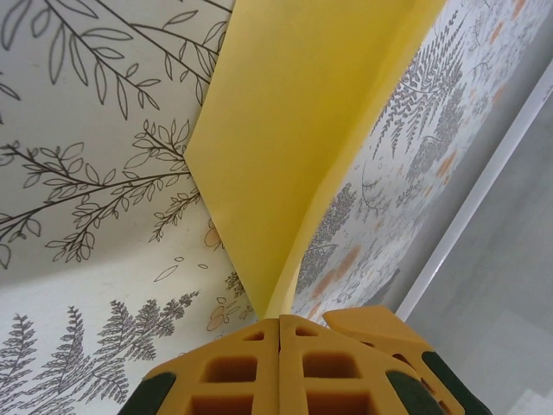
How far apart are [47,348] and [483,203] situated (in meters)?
0.76

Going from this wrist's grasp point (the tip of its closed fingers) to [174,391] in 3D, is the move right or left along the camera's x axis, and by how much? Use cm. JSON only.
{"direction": "left", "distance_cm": 1.9}

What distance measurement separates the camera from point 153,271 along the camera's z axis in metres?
0.11

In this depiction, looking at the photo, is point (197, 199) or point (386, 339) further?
point (386, 339)

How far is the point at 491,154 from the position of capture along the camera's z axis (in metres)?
0.65

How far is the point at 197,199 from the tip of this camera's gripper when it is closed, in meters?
0.05

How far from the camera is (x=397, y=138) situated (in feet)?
0.78

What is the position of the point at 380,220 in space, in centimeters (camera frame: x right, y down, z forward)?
(10.5, 1.2, 33.0)

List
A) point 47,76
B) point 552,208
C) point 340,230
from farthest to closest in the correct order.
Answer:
point 552,208 → point 340,230 → point 47,76

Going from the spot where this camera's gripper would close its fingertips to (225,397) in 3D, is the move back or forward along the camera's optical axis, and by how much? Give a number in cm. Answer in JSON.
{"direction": "back", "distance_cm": 3.5}

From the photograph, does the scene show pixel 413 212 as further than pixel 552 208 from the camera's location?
No

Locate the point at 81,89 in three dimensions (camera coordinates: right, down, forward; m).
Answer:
(-0.037, -0.023, 0.066)

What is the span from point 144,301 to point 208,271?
2.9cm

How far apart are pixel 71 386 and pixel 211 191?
0.08m

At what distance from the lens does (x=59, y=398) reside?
0.348 ft

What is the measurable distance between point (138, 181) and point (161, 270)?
1.46 inches

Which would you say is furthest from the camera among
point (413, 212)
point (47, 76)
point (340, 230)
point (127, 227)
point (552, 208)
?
point (552, 208)

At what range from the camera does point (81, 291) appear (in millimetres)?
91

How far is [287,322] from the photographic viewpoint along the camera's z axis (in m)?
0.09

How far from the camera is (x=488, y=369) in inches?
27.66

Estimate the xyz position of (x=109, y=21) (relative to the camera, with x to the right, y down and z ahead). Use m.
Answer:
(-0.031, -0.035, 0.064)

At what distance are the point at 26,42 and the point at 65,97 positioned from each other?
11mm

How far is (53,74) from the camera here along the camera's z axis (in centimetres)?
6.1

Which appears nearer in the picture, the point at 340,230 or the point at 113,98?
the point at 113,98

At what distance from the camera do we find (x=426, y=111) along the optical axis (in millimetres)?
261

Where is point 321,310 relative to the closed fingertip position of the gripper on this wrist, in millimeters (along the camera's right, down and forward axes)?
(47, 67, 242)

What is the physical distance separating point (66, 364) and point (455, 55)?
11.44 inches
